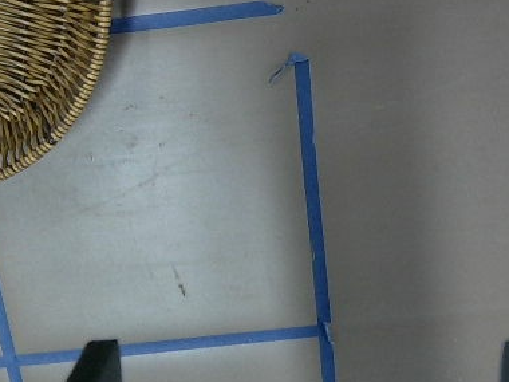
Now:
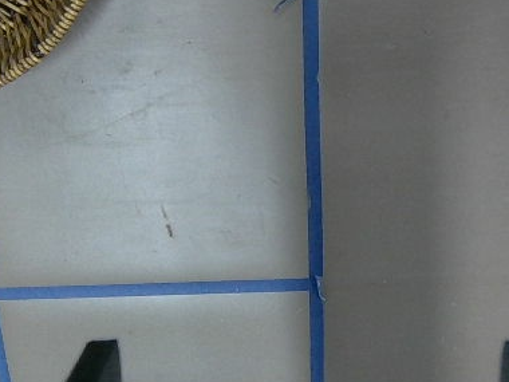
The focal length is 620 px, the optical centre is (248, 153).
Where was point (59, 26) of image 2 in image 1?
[70, 114]
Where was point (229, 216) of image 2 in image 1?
[238, 272]
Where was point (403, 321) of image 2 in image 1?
[409, 358]
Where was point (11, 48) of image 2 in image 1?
[24, 135]
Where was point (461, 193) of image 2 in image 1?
[455, 236]
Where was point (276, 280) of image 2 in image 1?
[287, 329]
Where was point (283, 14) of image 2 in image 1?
[277, 83]
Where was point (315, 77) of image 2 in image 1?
[311, 139]
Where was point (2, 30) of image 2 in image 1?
[12, 116]
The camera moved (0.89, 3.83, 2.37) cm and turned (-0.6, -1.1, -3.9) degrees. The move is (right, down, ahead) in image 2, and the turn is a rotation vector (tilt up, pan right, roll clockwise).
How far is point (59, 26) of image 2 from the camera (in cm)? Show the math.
Same point in image 1: (70, 114)
Lens distortion: small
Corrected for the turn = (70, 114) rotated by (0.6, 1.1, 3.9) degrees = (86, 96)
Shift in y = 96 − 26 = 70 px
Pixels from centre = 96 − 153 = -57 px
Depth = (focal length × move down − pixels from centre × move ahead) ÷ shift = (620 × 3.83 − (-57) × 2.37) ÷ 70 = (2374.6 − (-135.09)) ÷ 70 = 2509.69 ÷ 70 = 35.9 cm
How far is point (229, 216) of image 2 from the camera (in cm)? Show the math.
Same point in image 1: (238, 272)
Lens distortion: small
Corrected for the turn = (238, 272) rotated by (0.6, 1.1, 3.9) degrees = (242, 265)
Shift in y = 265 − 216 = 49 px
Pixels from centre = 265 − 153 = 112 px
Depth = (focal length × move down − pixels from centre × move ahead) ÷ shift = (620 × 3.83 − 112 × 2.37) ÷ 49 = (2374.6 − 265.44) ÷ 49 = 2109.16 ÷ 49 = 43.0 cm
